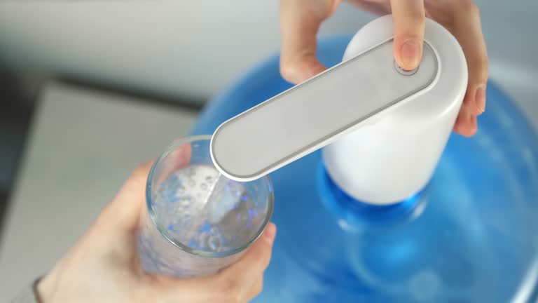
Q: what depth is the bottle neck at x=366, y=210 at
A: The camera is 20.9 inches from the bottle neck at x=366, y=210.
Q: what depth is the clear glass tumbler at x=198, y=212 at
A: The camera is 18.6 inches from the clear glass tumbler at x=198, y=212.
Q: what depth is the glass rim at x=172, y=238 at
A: The camera is 17.2 inches from the glass rim at x=172, y=238.
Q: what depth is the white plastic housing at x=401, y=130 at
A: The camera is 16.7 inches from the white plastic housing at x=401, y=130.
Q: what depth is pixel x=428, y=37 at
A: The camera is 17.1 inches from pixel x=428, y=37.
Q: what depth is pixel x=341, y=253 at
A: The camera is 20.8 inches from pixel x=341, y=253.
